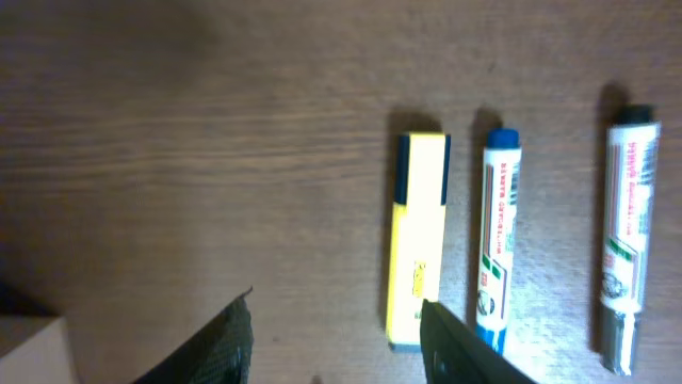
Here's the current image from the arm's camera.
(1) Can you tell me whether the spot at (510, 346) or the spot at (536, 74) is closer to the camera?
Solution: the spot at (536, 74)
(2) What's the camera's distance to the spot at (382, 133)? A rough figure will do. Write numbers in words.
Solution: one hundred seventy-one millimetres
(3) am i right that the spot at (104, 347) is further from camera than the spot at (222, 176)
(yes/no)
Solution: yes
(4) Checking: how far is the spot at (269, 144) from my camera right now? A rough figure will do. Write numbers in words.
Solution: one hundred seventy-five millimetres
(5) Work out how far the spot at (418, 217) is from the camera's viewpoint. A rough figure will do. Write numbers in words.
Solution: one hundred sixty-five millimetres
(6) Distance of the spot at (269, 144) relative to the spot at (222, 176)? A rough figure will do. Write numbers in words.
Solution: thirty millimetres
